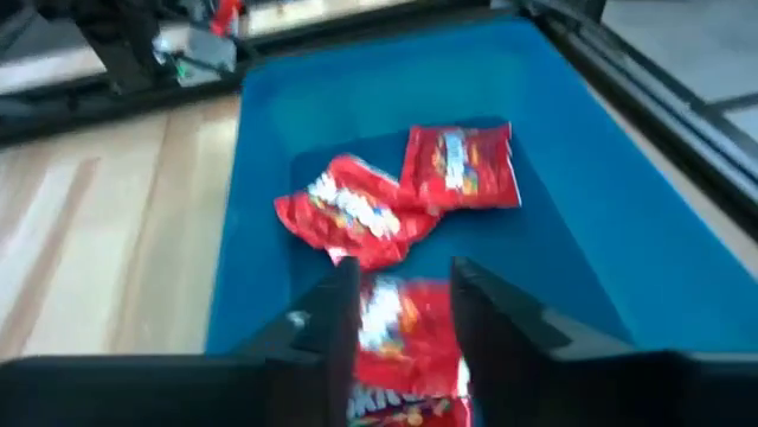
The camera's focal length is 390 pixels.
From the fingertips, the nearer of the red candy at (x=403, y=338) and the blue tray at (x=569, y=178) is the red candy.
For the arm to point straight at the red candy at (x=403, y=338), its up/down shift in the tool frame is 59 mm down.
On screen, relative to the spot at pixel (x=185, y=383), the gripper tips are higher.
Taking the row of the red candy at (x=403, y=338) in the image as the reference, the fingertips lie above it.
